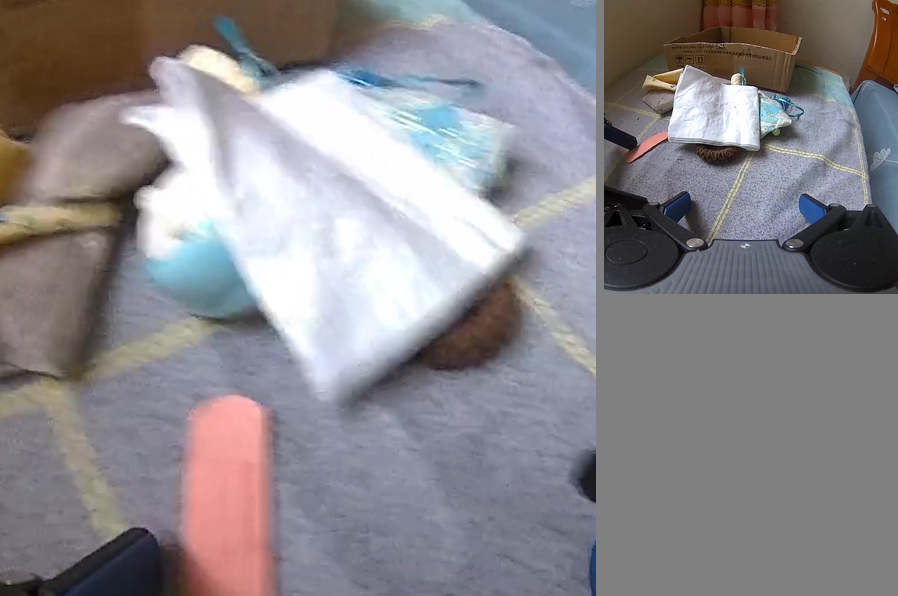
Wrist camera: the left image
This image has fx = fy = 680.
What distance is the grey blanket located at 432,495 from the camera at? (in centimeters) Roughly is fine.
17

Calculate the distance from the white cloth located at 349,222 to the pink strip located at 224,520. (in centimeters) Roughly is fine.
8

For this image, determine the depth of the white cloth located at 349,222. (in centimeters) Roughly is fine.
18

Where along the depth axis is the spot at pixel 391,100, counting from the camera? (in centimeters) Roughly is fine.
25

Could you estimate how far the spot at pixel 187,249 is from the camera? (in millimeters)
177

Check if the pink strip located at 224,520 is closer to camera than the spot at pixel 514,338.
yes

